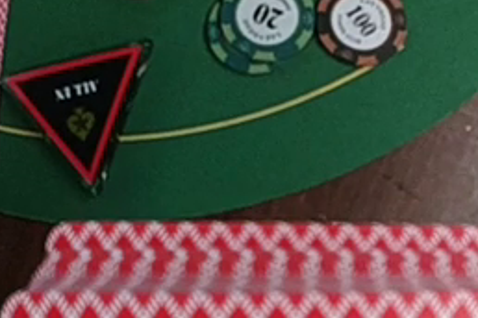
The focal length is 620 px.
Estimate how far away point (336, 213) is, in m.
0.263
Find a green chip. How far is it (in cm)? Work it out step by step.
Location: (269, 12)
Edges: (217, 18), (314, 18)
Apparent size = 314 - 217 = 97 px
Actual size: about 4.0 cm
Depth = focal length * actual size / apparent size = 620 * 4.0 / 97 = 25.6 cm
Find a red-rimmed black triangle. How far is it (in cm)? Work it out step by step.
Location: (78, 97)
Edges: (49, 136), (148, 58)
Apparent size = sqrt((148 - 49)^2 + (136 - 58)^2) = 126 px
Actual size: about 5.2 cm
Depth = focal length * actual size / apparent size = 620 * 5.2 / 126 = 25.6 cm
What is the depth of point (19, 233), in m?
0.257
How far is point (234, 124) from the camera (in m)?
0.258
